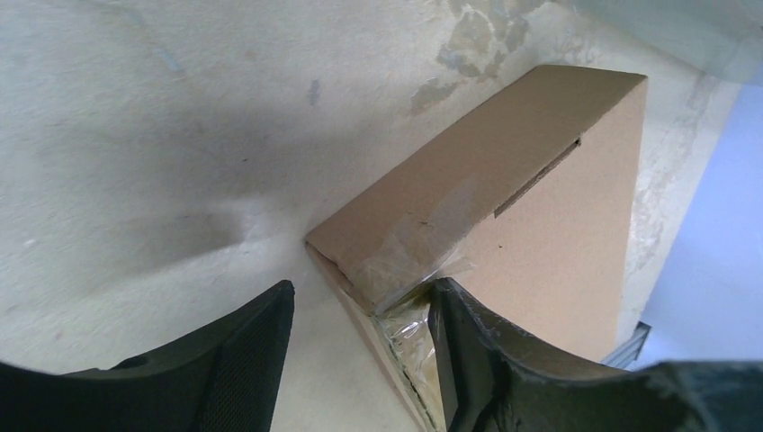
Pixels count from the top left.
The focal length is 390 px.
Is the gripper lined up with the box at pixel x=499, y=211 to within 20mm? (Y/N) N
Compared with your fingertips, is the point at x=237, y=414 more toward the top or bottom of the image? bottom
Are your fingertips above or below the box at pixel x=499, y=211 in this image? below
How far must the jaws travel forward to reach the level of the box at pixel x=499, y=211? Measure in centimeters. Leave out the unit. 2.6
